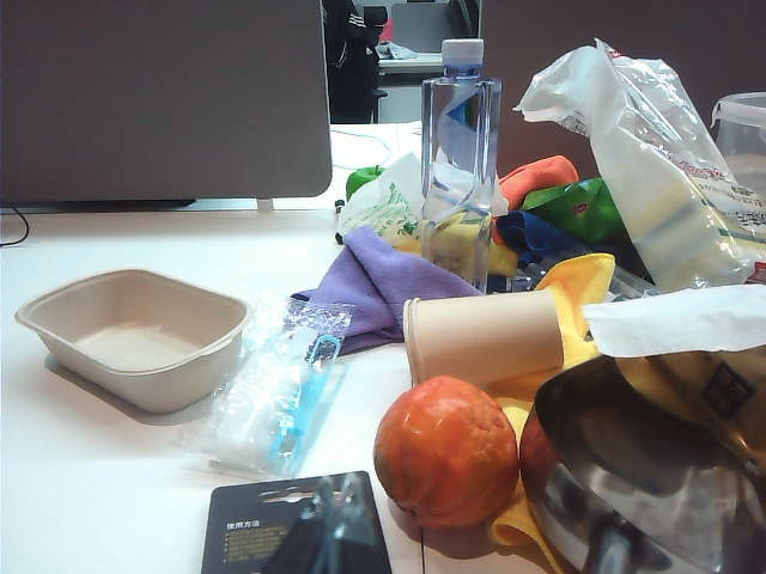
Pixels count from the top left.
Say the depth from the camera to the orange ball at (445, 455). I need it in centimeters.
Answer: Around 25.4 cm.
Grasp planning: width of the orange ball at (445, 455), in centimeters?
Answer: I'd estimate 7.0 cm.
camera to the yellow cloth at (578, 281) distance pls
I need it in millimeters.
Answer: Its depth is about 425 mm.
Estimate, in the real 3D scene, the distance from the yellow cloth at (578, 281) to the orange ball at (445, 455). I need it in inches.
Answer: ~8.9 in
